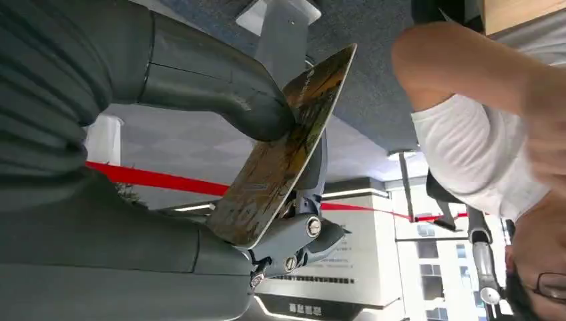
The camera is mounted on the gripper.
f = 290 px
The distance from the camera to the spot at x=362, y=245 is 4.58 m.
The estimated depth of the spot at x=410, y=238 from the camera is 5.00 m.
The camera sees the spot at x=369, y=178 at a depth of 4.95 m.
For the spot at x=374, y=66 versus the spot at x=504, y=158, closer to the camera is the spot at x=504, y=158.
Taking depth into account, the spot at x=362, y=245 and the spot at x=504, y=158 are 4.33 m apart.
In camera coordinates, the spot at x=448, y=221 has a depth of 2.79 m.
